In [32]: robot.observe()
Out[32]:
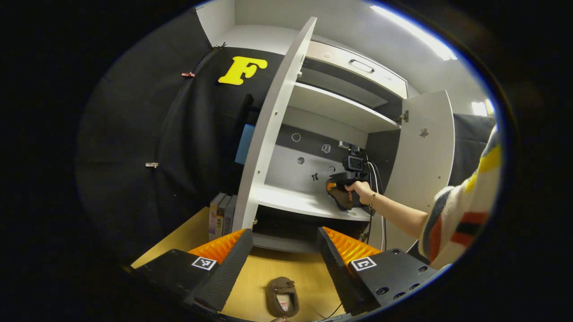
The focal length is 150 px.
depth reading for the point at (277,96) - 16.8 centimeters.
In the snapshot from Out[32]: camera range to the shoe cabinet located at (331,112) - 58.3 centimeters.
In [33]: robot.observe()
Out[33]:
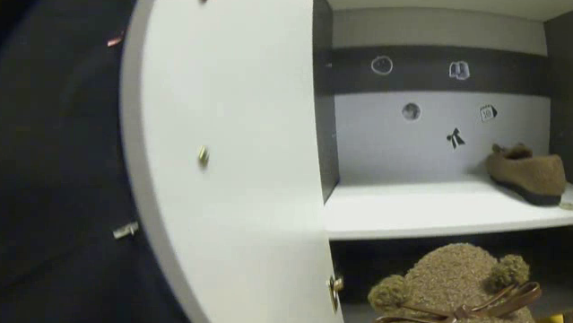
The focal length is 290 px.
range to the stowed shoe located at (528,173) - 32.2 centimeters.
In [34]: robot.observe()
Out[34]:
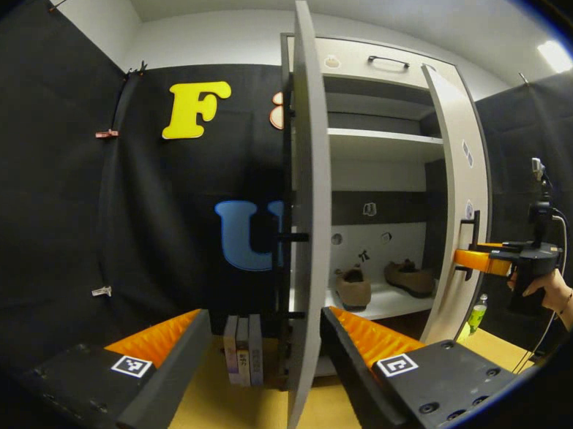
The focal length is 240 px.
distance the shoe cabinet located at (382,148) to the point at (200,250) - 72.3 centimeters.
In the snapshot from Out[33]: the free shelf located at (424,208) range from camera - 37.6 centimeters.
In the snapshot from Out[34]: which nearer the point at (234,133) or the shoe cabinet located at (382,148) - The shoe cabinet located at (382,148).
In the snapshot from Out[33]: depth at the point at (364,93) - 58.2 centimeters.
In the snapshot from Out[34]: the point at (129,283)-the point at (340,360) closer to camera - The point at (340,360).
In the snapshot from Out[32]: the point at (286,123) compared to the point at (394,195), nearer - The point at (394,195).
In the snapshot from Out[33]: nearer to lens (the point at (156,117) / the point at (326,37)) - The point at (156,117).
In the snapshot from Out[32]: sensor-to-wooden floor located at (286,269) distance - 42.3 centimeters.
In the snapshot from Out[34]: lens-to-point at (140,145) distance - 76.3 centimeters.
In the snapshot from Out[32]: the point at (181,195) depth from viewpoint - 75.8 centimeters.
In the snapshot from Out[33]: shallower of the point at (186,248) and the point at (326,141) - The point at (186,248).
